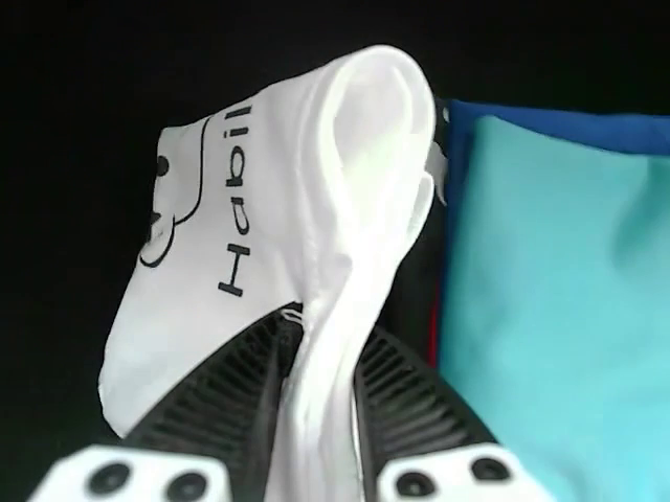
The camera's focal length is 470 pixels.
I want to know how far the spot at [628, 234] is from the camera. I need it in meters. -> 0.191m
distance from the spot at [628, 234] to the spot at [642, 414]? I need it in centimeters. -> 7.1cm
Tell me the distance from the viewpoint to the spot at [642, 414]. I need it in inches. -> 7.4in
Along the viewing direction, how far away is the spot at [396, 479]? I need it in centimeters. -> 7.4cm
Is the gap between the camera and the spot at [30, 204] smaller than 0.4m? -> Yep
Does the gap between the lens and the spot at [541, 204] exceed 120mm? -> Yep
